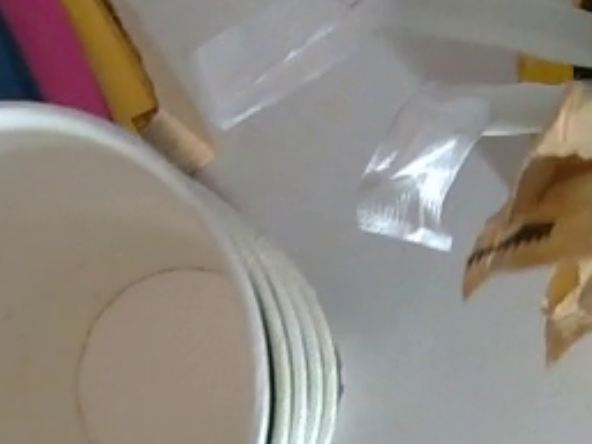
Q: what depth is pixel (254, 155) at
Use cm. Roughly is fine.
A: 31 cm
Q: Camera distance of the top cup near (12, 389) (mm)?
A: 207 mm
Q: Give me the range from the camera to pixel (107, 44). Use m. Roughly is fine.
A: 0.27 m
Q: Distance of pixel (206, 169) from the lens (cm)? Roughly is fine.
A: 32 cm
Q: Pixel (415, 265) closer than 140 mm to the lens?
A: no
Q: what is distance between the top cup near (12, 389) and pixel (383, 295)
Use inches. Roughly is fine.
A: 5 in
